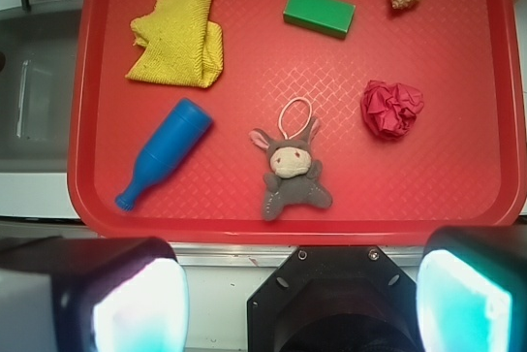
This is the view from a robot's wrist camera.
**Question:** Is the red crumpled ball's width under 0.03 m? Format: JSON
**Answer:** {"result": false}

**Question:** Is the blue bottle's width under 0.02 m? Format: JSON
**Answer:** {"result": false}

**Question:** Camera distance of the yellow cloth? (Unit: m) Format: JSON
**Answer:** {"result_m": 0.310}

**Question:** How far back from the lens is the green block? (Unit: m) Format: JSON
**Answer:** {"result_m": 0.311}

**Question:** What's the camera depth reading for the red crumpled ball? (Unit: m) Format: JSON
**Answer:** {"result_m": 0.281}

